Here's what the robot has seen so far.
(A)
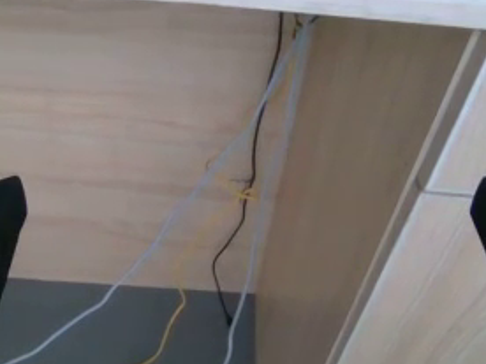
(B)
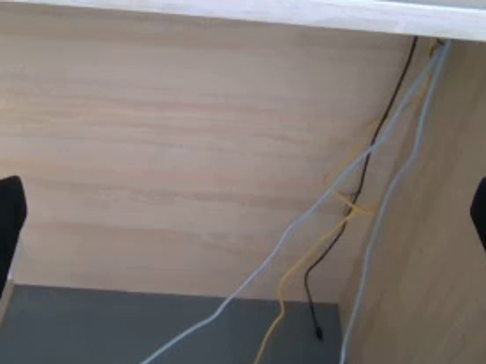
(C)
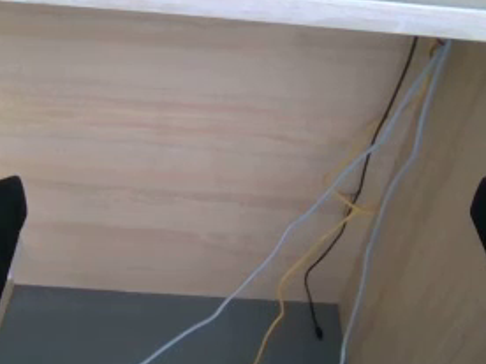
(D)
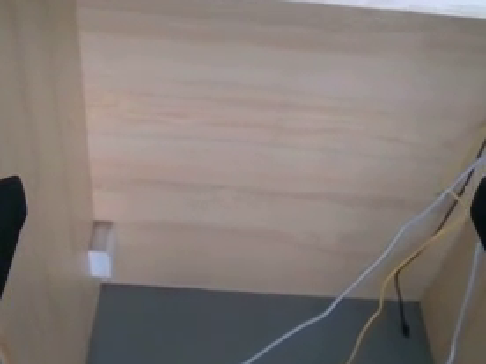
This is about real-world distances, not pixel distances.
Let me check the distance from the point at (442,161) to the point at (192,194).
Roughly 46.6 centimetres in a straight line.
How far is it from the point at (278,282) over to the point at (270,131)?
About 42.5 centimetres.
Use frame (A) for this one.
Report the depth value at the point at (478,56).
37.9 centimetres, roughly.
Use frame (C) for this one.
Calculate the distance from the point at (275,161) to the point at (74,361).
roughly 59.4 centimetres
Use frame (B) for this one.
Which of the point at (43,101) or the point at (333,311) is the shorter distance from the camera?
the point at (43,101)
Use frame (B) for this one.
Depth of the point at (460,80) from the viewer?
Looks like 85.0 centimetres.
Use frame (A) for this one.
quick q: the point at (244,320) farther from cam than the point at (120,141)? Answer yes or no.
yes
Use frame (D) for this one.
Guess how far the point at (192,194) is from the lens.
The point at (192,194) sits about 113.3 centimetres away.
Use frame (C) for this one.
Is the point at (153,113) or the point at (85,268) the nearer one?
The point at (153,113) is nearer.
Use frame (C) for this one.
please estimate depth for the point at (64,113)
About 98.6 centimetres from the camera.
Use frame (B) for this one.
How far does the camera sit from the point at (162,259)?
123.8 centimetres or so.
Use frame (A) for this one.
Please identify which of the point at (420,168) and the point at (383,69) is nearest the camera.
The point at (420,168), it seems.
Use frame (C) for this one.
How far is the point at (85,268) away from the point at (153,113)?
Straight line: 44.9 centimetres.
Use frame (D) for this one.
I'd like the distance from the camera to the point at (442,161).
Approximately 109.5 centimetres.
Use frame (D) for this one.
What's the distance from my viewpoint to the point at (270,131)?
Roughly 103.7 centimetres from the viewpoint.
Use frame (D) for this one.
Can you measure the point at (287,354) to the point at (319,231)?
roughly 27.7 centimetres
